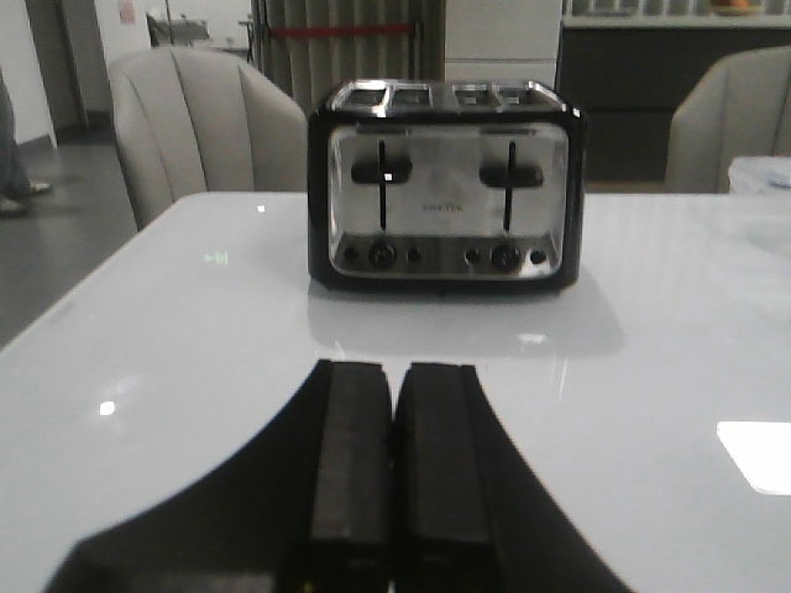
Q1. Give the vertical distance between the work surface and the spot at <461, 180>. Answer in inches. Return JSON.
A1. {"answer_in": 4.7}

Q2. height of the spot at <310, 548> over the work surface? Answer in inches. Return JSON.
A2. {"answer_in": 8.1}

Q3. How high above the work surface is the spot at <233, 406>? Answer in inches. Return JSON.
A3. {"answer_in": 0.0}

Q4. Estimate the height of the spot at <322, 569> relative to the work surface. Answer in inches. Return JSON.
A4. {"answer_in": 7.9}

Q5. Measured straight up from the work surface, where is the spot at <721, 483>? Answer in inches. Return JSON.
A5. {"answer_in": 0.0}

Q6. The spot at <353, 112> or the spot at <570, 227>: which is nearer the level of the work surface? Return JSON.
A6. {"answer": "spot at <570, 227>"}

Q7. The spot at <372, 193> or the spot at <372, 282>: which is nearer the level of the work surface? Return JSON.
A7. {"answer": "spot at <372, 282>"}

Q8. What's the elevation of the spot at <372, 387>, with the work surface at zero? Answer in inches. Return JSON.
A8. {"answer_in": 7.9}

